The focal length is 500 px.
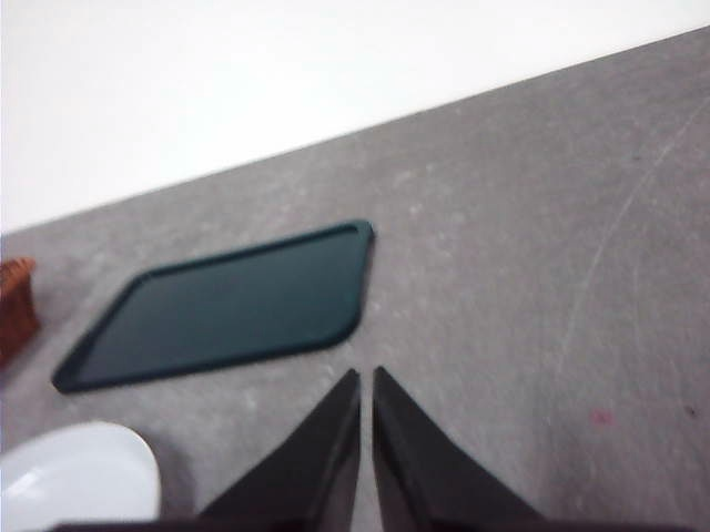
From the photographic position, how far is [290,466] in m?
0.08

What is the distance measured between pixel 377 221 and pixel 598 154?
0.20 meters

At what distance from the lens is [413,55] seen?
25.94 inches

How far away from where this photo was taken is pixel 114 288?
0.54 m

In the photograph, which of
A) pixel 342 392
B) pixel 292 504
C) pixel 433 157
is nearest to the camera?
pixel 292 504

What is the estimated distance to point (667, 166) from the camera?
15.36 inches

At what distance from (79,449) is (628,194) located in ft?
1.38

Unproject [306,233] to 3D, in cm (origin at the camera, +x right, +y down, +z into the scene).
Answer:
(-5.5, -3.0, 48.3)

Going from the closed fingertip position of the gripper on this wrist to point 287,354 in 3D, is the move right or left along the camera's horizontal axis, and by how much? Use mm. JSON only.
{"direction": "left", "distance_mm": 54}

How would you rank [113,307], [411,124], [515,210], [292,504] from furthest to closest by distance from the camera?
[411,124] > [113,307] > [515,210] > [292,504]

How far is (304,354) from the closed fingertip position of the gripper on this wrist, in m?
0.23

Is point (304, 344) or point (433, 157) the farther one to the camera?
point (433, 157)

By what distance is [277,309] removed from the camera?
1.289ft

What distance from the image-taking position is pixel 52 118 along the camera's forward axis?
747mm

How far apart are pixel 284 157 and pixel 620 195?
473mm

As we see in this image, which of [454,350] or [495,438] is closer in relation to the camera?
[495,438]

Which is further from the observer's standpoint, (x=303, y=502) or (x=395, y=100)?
(x=395, y=100)

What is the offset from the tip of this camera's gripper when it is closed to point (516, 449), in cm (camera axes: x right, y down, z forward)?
(7.1, 5.8, 11.3)

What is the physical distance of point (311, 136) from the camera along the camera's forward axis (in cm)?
72.9

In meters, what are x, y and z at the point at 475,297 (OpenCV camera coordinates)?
(0.075, 0.022, 0.336)

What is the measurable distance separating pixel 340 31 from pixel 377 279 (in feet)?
1.34

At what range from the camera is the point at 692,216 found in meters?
0.33

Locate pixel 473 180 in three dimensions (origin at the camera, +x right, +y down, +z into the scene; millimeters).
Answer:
(104, -81, 478)

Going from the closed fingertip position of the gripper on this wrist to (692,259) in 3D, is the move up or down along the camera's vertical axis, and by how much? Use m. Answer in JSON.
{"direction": "up", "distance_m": 0.032}

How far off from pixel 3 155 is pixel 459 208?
2.446 ft

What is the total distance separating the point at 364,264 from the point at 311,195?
19.5 cm

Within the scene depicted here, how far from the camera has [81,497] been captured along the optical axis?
29.6 cm
